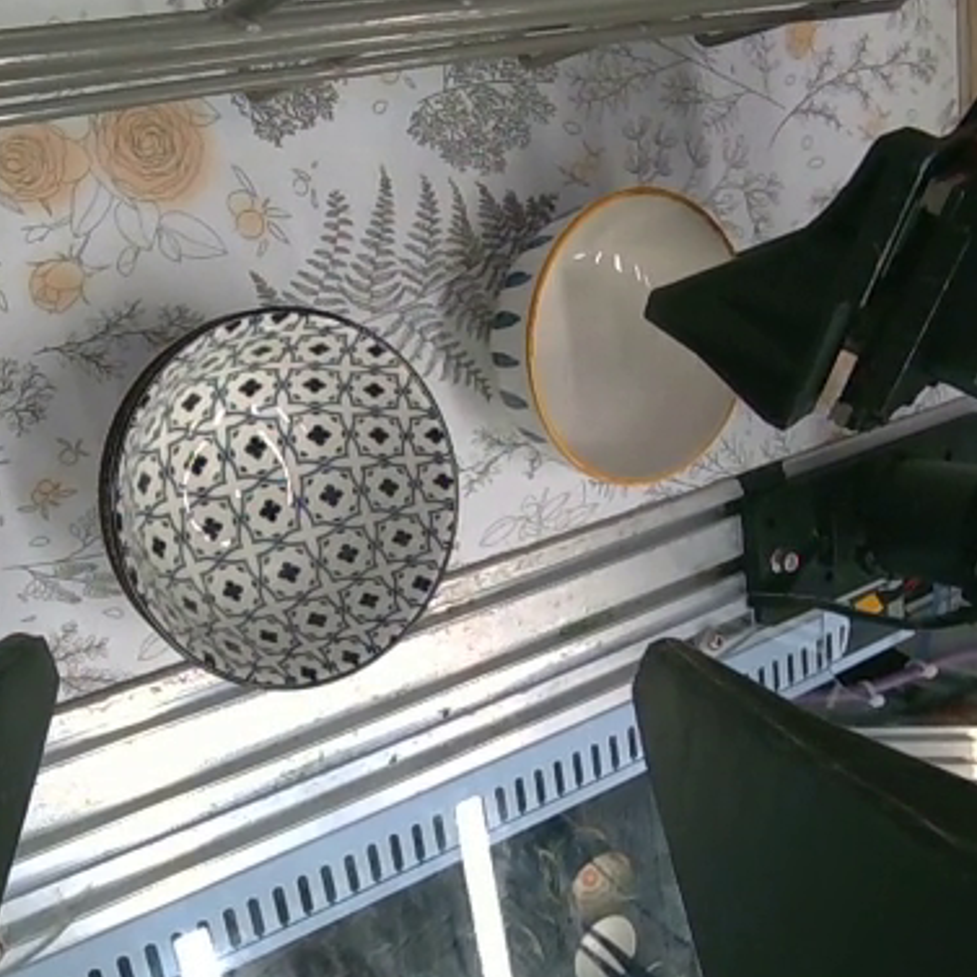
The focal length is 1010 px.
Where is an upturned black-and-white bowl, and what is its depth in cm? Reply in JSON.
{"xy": [281, 493], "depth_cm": 35.2}
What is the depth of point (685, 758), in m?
0.129
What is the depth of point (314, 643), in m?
0.324
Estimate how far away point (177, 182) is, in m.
0.345
